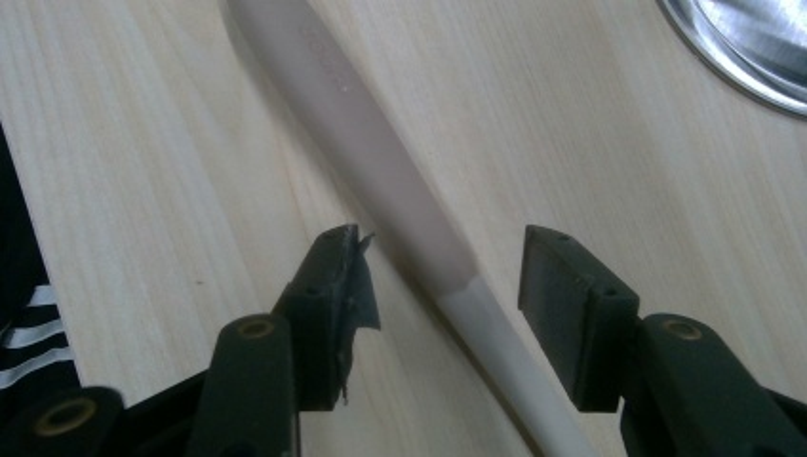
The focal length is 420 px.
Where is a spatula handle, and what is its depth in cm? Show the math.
Position in the image: (379, 162)
Opposite edges: (384, 247), (441, 209)
Size in pixels = sqrt((441 - 384)**2 + (247 - 209)**2) = 69 px
Physical size ~ 2.1 cm
Distance = focal length * physical size / size in pixels = 420 * 2.1 / 69 = 12.8 cm
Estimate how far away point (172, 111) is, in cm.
12.5
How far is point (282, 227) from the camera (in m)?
0.125
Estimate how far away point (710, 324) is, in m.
0.138
